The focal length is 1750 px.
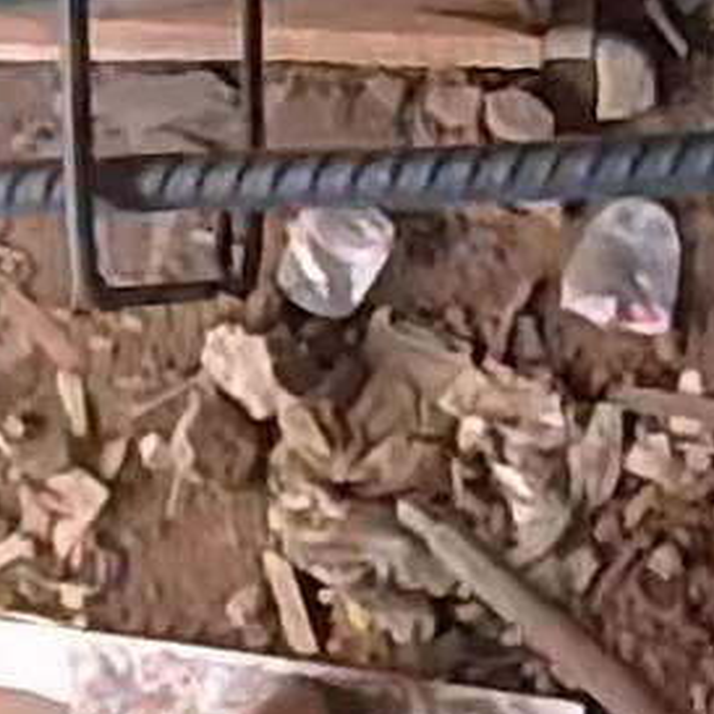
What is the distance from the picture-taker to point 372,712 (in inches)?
57.62

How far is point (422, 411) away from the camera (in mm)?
1447

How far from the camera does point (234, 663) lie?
1498 mm

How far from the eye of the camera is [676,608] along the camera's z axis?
1432mm

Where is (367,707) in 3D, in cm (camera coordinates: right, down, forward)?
(0.9, 29.5, 146.5)

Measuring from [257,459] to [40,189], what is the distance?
29.0cm

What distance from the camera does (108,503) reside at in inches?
59.59

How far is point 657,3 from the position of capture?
141.8cm

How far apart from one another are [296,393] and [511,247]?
21.5 centimetres

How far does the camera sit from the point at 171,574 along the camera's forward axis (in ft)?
4.95

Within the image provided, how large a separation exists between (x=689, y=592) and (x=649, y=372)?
18.6cm

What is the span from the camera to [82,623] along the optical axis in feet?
4.98

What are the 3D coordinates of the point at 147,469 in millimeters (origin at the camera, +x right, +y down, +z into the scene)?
(-177, 96, 1504)

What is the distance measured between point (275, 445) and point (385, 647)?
0.19 meters

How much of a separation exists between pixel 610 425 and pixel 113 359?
42.4 cm

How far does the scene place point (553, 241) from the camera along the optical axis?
1.45 m

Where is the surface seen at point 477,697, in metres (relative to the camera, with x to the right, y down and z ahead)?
(0.100, 0.284, 1.448)

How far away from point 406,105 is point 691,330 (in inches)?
11.79
